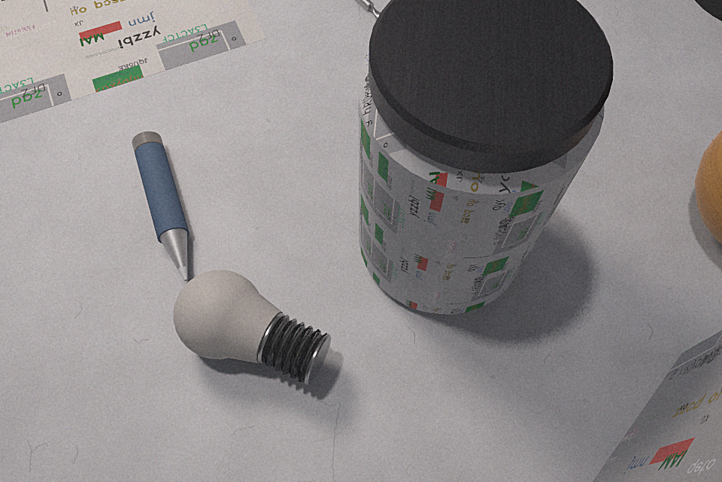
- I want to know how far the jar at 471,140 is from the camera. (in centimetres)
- 18.4cm.
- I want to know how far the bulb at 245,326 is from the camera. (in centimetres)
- 27.1cm.
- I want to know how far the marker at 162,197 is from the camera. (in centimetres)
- 32.2cm.
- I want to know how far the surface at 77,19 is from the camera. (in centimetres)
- 40.0cm.
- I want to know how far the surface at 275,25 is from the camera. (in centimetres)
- 39.8cm.
